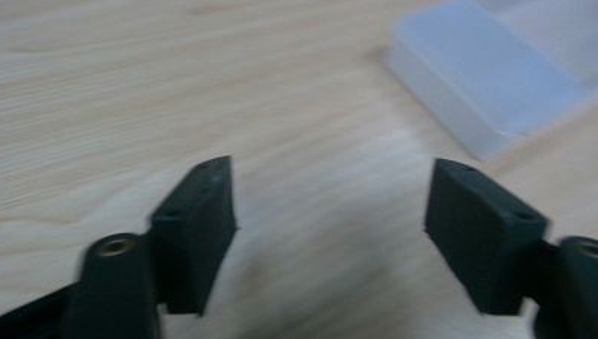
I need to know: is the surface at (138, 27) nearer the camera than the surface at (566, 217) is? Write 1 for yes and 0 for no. 0
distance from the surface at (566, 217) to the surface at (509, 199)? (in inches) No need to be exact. 3 inches.
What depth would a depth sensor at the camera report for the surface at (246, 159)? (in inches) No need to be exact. 6 inches.
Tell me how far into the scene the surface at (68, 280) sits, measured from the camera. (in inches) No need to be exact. 5 inches.
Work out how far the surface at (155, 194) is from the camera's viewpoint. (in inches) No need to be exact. 5 inches.
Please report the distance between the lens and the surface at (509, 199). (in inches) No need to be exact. 3 inches.
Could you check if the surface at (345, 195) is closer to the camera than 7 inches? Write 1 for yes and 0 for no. 1
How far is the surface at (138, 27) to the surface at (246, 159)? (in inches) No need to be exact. 4 inches.
